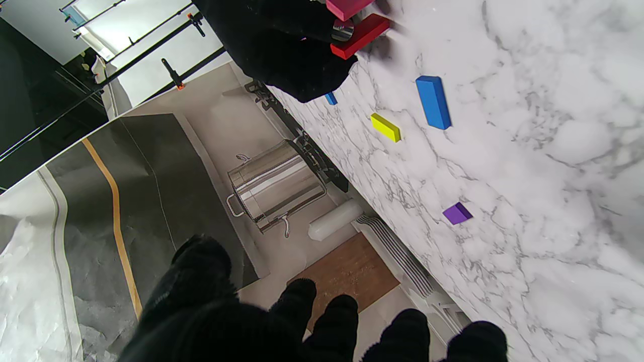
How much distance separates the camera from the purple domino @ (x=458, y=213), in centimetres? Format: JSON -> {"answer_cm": 30.3}
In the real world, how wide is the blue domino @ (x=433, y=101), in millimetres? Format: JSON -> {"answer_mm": 19}
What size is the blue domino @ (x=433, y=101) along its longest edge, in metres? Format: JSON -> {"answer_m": 0.045}
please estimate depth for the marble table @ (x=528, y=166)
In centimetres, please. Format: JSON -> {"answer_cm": 18.0}
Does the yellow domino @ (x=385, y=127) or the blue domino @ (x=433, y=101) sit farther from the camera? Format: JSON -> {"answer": "yellow domino"}
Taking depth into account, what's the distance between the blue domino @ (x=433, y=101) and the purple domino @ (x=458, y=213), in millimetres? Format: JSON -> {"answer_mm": 146}
